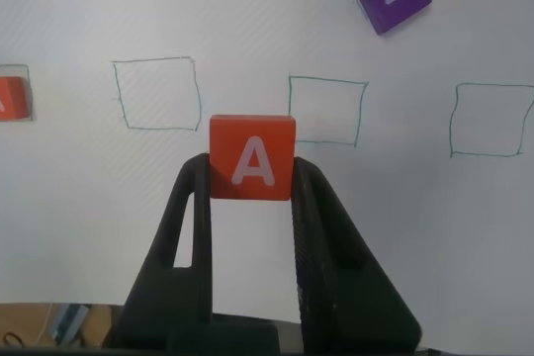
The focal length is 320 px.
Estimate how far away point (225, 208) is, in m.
0.25
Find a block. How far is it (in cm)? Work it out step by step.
Pixel: (252, 159)
Endpoints: (210, 157), (293, 157)
Apparent size = 293 − 210 = 83 px
Physical size ≈ 3.0 cm
Distance = focal length × physical size ÷ apparent size = 320 × 3.0 ÷ 83 = 11.6 cm
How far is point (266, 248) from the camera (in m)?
0.26
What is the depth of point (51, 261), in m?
0.28
